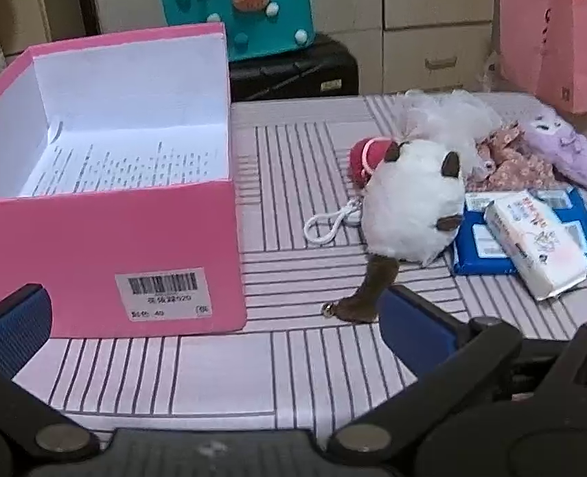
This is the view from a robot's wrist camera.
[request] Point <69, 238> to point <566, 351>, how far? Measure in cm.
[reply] I'd say 22.5cm.
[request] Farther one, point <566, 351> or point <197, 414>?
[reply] Point <197, 414> is more distant.
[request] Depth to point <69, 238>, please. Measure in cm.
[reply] Depth: 23.9cm.
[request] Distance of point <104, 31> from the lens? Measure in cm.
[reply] Its depth is about 105.1cm.
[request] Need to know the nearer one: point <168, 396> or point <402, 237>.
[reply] The nearer one is point <168, 396>.
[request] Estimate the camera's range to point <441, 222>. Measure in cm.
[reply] Maybe 31.5cm.
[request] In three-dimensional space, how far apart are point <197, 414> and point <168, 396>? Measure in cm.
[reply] About 2.0cm, straight-line.
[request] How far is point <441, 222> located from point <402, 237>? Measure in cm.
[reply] ~2.6cm
